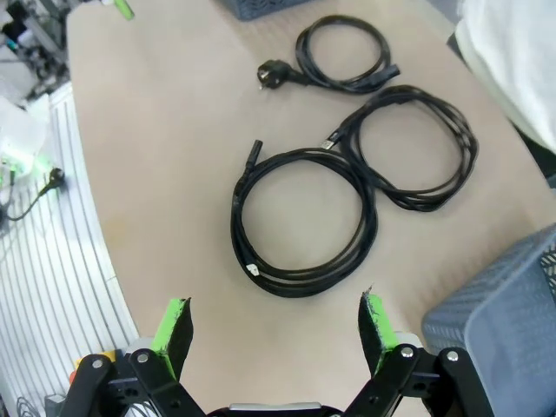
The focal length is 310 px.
Looking at this photo, what's the depth of pixel [62, 75]? Roughly is fine. Reply in plain English.
That's 1.62 meters.
What depth would a depth sensor at the camera report for pixel [492, 51]? Roughly is fine. Reply in plain English.
The camera is 0.35 meters from pixel [492, 51].
At what distance from the camera does pixel [336, 74] appear? Roughly is fine. Reply in plain English.
The depth is 0.41 meters.
what's the real distance pixel [62, 75] to pixel [174, 118]
Roughly is fine. Reply in plain English.
Estimated: 1.95 meters.
